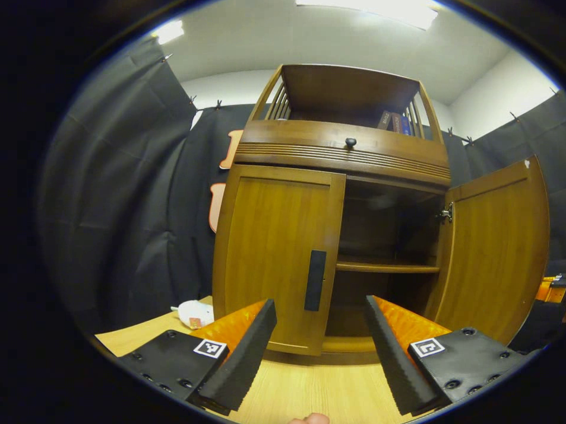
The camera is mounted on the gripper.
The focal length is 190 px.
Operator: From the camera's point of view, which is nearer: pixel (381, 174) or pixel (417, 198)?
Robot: pixel (381, 174)
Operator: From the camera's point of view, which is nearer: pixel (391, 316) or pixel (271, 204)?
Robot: pixel (391, 316)
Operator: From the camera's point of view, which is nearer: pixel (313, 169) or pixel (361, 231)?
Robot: pixel (313, 169)
